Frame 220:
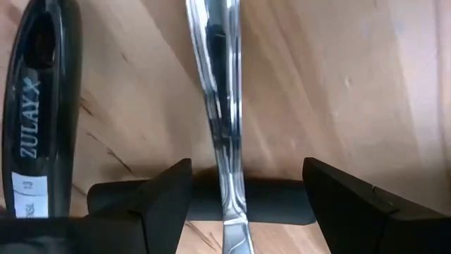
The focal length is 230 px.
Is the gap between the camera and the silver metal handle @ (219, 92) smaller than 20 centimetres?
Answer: yes
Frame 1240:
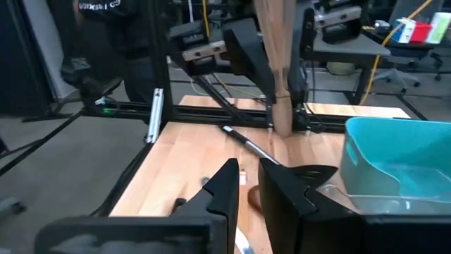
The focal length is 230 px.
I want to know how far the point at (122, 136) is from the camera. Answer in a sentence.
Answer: It's roughly 210.8 centimetres from the lens.
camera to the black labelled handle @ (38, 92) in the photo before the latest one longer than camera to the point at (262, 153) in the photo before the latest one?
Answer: no
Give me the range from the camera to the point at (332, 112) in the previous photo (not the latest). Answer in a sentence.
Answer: It's 10.7 centimetres away.
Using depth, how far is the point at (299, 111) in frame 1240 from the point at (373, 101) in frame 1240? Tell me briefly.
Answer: roughly 258.3 centimetres
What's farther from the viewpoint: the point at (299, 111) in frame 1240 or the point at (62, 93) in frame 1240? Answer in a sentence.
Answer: The point at (62, 93) in frame 1240 is the more distant one.
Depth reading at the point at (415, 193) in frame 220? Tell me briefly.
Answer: Estimated at 12.9 centimetres.
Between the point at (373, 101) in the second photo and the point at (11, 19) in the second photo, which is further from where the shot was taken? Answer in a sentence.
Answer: It's the point at (373, 101) in the second photo.
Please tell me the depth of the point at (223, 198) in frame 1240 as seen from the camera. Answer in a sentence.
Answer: I'd estimate 6.6 centimetres.
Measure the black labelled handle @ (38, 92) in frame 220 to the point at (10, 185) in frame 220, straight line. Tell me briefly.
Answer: 4.5 centimetres or so.
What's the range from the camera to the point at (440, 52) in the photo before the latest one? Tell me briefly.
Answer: Maybe 9.7 centimetres.
